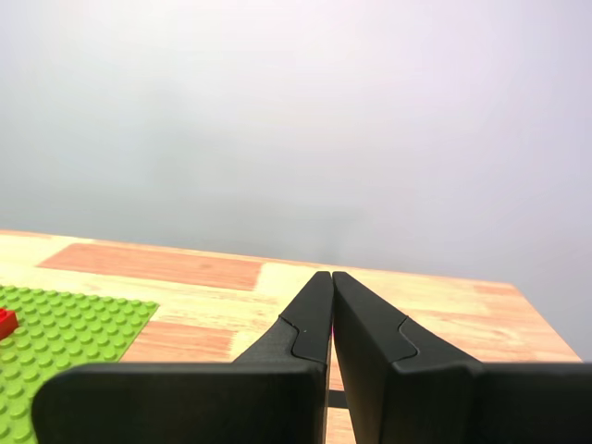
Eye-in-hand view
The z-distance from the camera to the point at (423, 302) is 46.3 centimetres.
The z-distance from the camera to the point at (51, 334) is 34.6 centimetres.
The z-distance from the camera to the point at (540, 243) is 102.8 centimetres.
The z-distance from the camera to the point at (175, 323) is 38.7 centimetres.
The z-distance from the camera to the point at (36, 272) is 45.5 centimetres.
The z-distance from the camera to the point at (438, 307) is 45.6 centimetres.
